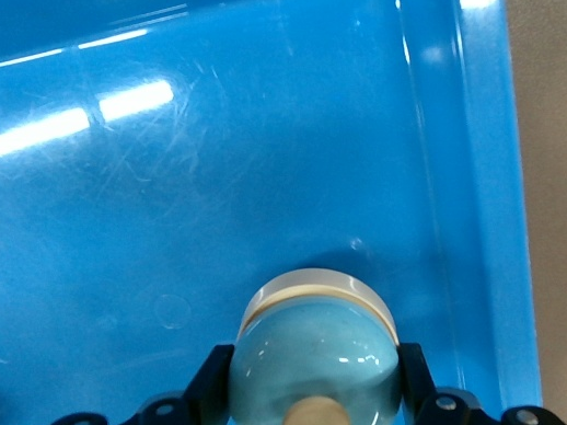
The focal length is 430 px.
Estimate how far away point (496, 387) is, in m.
0.153
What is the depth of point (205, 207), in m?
0.163
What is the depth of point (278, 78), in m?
0.149
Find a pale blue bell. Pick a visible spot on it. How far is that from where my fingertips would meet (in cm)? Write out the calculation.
Where the fingertips would meet: at (316, 362), depth ~ 16.4 cm
Pale blue bell: at (314, 387), depth ~ 12.3 cm
Ahead = object depth - fingertip depth = 12.3 - 16.4 = -4.1 cm
Right of the fingertips ~ 0.2 cm
Down from the fingertips ~ -0.7 cm
Distance = sqrt(ahead**2 + right**2 + down**2) = sqrt((-4.1)**2 + 0.2**2 + (-0.7)**2) = 4.2 cm
